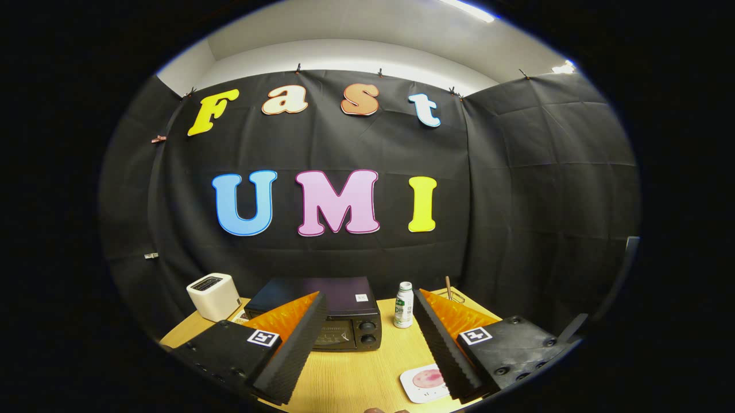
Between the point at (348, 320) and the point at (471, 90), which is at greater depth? the point at (471, 90)
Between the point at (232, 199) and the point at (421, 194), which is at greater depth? the point at (421, 194)
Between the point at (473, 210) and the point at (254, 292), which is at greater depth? the point at (473, 210)
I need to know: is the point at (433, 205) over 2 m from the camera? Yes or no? no
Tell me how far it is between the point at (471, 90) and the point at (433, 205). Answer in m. 1.384 m
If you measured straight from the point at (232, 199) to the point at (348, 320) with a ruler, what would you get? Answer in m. 0.731 m
